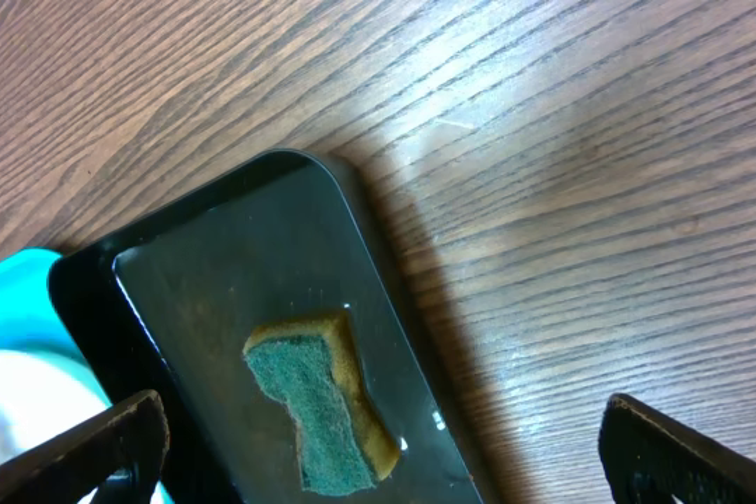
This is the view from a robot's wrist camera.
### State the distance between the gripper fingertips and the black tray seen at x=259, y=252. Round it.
16 cm

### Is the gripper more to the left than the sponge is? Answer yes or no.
No

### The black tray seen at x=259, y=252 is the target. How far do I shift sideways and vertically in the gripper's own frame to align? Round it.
6 cm left, 3 cm down

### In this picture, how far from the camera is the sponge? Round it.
22 cm

